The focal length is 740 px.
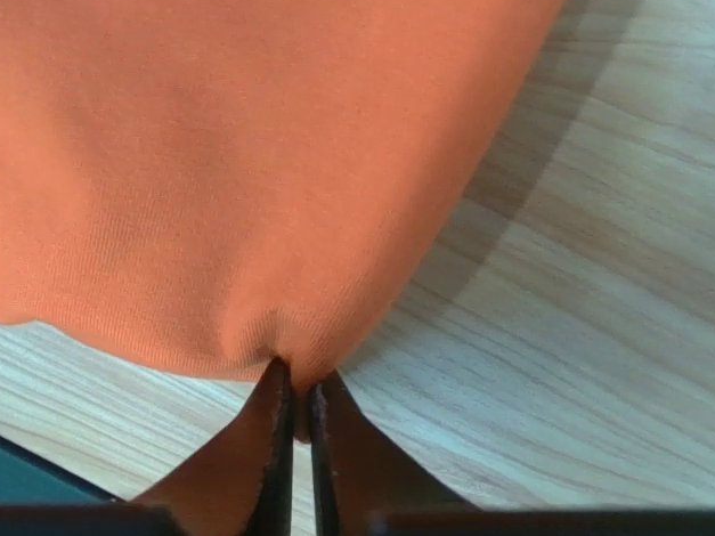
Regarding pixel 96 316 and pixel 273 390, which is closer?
pixel 273 390

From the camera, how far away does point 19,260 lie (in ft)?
0.472

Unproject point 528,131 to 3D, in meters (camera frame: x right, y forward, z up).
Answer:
(0.026, 0.114, 0.021)

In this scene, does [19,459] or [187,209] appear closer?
[187,209]

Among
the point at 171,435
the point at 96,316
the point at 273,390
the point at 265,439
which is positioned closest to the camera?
the point at 265,439

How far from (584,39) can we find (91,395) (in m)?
0.134

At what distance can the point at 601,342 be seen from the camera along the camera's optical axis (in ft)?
0.424

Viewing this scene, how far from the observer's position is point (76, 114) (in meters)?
0.124

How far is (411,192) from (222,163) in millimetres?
33

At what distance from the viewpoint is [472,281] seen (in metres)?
0.130

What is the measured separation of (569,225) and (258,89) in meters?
0.054

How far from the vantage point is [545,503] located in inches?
5.99

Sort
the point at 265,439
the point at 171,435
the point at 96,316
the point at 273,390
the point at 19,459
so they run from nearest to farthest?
1. the point at 265,439
2. the point at 273,390
3. the point at 96,316
4. the point at 171,435
5. the point at 19,459

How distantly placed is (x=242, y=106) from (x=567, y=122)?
2.00 inches

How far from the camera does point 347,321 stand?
13.0 centimetres

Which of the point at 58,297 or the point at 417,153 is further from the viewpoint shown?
the point at 58,297

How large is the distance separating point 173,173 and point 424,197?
44 millimetres

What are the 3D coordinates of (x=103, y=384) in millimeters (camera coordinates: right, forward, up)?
(-61, 171, -28)

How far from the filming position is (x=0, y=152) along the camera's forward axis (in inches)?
5.29

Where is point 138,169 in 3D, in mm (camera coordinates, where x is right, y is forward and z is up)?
(-38, 126, 17)

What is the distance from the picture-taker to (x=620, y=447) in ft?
0.458

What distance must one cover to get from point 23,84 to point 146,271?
39mm

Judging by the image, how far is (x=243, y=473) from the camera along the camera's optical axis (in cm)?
8.5
